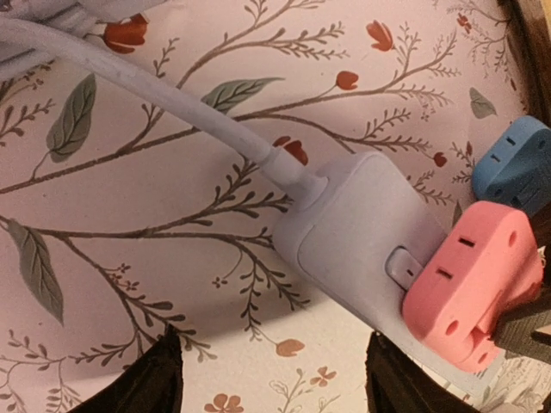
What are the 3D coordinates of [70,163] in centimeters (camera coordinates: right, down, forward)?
(-6.7, -1.3, 8.0)

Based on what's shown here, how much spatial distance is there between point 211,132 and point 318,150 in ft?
0.129

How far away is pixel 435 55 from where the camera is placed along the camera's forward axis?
123 millimetres

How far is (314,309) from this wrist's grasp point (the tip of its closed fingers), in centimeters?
2.5

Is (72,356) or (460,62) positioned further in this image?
(460,62)

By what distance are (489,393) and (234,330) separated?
0.260m

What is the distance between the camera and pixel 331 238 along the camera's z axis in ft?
0.260

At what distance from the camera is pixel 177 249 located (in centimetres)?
9.3

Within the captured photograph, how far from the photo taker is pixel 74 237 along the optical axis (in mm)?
82

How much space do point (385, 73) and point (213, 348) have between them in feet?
0.437

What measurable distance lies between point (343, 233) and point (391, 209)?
0.058ft

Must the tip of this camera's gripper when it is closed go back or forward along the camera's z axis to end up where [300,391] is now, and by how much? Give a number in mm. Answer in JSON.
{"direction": "forward", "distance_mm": 19}

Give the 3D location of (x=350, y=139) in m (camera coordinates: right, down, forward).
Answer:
(0.030, -0.025, 0.110)

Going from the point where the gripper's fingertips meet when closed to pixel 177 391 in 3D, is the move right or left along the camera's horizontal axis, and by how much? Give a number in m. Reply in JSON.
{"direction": "left", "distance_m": 0.034}

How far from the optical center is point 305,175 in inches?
3.73

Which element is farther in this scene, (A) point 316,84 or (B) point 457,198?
(B) point 457,198

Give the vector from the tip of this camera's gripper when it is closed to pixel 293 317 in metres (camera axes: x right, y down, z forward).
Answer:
(0.007, -0.007, 0.014)

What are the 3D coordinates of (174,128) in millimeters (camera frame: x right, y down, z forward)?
(-32, -24, 90)

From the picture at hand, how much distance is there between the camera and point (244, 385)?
0.104 meters

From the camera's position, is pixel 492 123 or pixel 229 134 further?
pixel 492 123

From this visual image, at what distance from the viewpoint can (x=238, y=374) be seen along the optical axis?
103 mm

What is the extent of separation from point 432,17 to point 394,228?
0.126 meters

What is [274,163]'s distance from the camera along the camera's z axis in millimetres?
96

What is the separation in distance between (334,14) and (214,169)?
83 millimetres

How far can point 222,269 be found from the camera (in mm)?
99
